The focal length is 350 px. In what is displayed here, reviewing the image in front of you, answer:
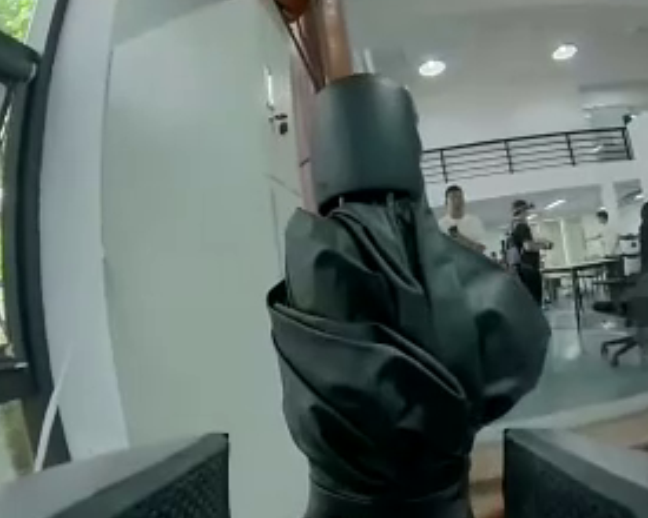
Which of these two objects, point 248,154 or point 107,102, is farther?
point 107,102

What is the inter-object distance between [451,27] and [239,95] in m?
1.76

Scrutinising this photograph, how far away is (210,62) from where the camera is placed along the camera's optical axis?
0.71 m

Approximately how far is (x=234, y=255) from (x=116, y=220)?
320mm

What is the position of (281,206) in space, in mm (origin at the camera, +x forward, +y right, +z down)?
(717, -86, -107)

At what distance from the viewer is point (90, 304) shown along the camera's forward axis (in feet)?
2.47

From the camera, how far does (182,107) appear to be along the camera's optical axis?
2.357 feet

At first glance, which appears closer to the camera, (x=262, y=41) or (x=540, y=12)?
(x=262, y=41)

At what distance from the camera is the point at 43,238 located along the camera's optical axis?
31.93 inches

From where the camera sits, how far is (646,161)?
4330 millimetres

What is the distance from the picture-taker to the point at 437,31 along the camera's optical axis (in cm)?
182.4

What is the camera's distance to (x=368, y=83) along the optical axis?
10.9 cm

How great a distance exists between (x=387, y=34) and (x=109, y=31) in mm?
1623

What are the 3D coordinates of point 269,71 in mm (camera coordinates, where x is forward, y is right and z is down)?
(750, -128, -420)

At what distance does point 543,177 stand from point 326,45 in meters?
5.93

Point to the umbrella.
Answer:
(385,436)

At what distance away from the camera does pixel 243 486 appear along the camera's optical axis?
643mm

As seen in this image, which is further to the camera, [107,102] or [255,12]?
[107,102]
